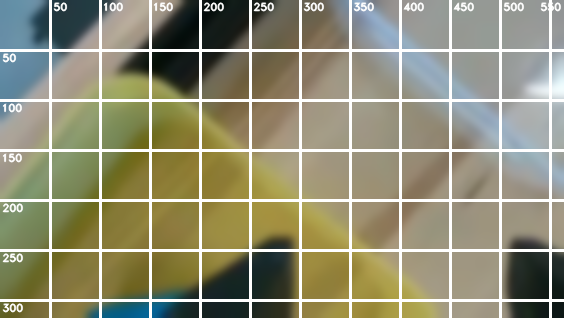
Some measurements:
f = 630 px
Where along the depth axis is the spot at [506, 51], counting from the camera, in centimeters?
23.8 cm
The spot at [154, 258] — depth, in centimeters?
24.7 cm
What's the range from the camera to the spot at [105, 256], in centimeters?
24.8 cm
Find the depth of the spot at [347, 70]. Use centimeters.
24.4 cm
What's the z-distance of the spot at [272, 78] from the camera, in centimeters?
24.6 cm
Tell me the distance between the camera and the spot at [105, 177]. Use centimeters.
24.0 cm
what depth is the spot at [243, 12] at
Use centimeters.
23.6 cm
